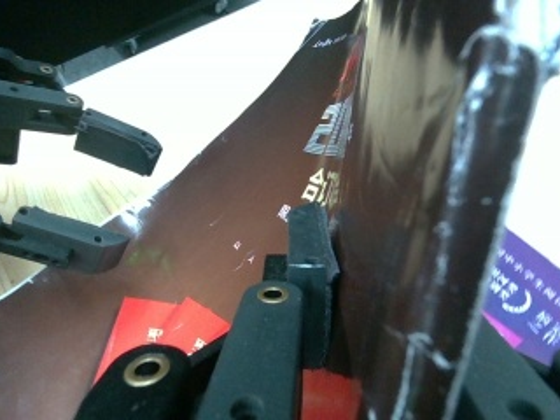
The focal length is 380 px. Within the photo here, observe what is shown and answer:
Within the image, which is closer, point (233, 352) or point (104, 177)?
point (233, 352)

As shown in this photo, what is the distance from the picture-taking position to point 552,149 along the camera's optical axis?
242mm

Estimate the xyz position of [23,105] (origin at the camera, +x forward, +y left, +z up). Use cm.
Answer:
(17.4, 11.4, 4.6)

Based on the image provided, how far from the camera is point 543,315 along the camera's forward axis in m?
0.152

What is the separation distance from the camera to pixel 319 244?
0.296 feet

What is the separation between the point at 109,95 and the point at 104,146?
148 millimetres

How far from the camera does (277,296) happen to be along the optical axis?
0.075 metres

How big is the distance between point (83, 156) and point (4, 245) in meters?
0.156

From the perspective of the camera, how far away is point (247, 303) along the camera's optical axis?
0.070 m

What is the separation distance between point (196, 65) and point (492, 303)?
0.293 meters

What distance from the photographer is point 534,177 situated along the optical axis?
9.11 inches

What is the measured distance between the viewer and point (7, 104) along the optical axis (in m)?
0.170

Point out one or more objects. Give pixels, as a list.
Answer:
- thin glossy cover (417, 175)

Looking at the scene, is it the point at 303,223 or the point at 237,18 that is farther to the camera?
the point at 237,18

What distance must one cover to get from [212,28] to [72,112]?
22.5 centimetres

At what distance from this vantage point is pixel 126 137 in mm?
195

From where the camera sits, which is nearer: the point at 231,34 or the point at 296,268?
the point at 296,268

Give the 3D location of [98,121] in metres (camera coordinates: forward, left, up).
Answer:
(0.192, 0.090, 0.044)
